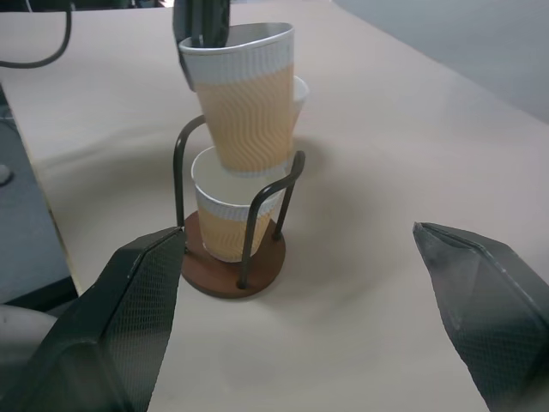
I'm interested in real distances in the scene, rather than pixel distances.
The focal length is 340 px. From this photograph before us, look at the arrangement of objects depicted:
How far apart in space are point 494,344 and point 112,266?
0.08 m

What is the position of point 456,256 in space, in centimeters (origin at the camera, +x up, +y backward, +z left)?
(-1.2, -8.1, -4.5)

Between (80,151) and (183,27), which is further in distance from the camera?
(80,151)

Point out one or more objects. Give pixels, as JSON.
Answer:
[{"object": "wire cup holder", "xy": [233, 279]}]

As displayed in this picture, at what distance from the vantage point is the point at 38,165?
14.38 inches

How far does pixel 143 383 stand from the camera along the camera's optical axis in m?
0.07

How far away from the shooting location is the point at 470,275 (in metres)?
0.07

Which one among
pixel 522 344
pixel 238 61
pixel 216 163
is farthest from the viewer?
pixel 216 163

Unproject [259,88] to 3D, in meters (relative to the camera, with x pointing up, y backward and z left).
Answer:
(0.068, -0.195, 0.006)

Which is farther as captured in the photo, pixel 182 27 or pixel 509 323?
pixel 182 27

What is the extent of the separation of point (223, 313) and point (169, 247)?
208mm

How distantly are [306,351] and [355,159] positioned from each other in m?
0.27

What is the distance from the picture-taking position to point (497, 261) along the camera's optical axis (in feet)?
0.23

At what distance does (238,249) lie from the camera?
271 millimetres

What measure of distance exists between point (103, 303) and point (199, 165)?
0.19 meters

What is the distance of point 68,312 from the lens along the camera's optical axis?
6.1 centimetres

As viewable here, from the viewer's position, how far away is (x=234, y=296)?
0.945ft

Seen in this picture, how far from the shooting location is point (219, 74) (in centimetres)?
18.6
